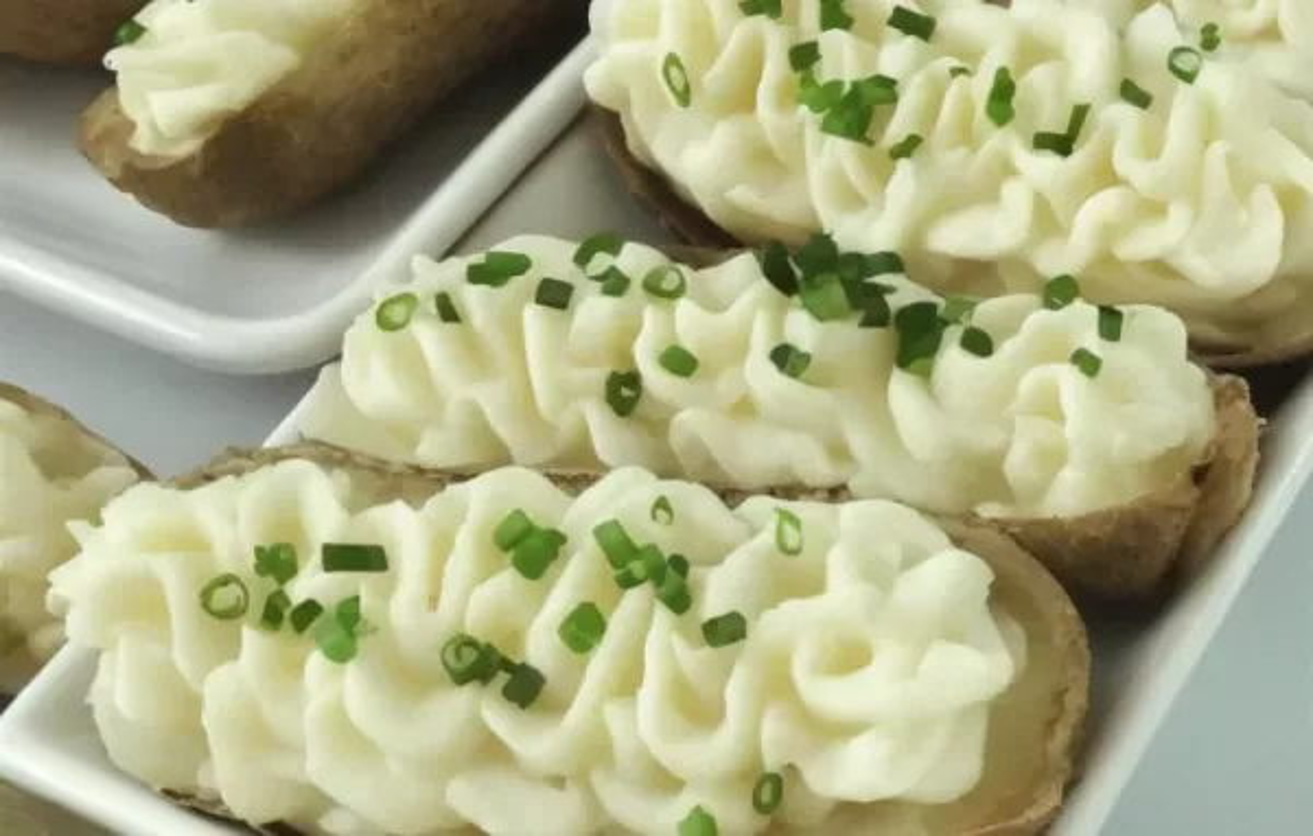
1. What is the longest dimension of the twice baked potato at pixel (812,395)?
around 11.5 centimetres
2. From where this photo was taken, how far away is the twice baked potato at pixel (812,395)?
around 32.3 centimetres
